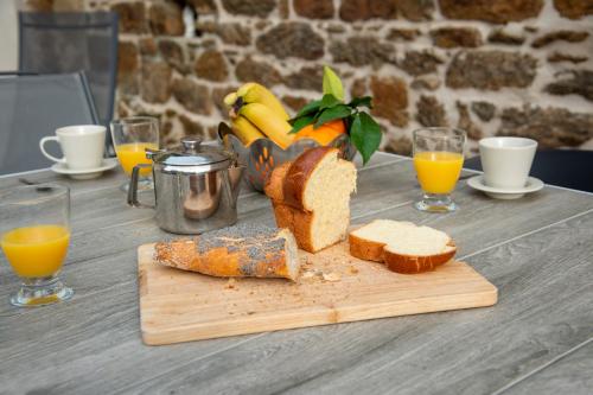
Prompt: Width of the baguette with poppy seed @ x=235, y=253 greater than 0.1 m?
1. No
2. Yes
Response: 1. No

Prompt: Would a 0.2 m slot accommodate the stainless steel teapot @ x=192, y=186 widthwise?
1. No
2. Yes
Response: 2. Yes

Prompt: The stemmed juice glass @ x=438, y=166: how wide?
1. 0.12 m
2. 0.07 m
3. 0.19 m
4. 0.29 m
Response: 2. 0.07 m

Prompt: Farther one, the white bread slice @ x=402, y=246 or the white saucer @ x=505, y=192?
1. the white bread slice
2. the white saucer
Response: 2. the white saucer

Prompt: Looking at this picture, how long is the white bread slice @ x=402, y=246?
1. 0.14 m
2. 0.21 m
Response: 1. 0.14 m

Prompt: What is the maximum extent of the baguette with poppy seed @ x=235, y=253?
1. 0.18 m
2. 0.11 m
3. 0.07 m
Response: 1. 0.18 m

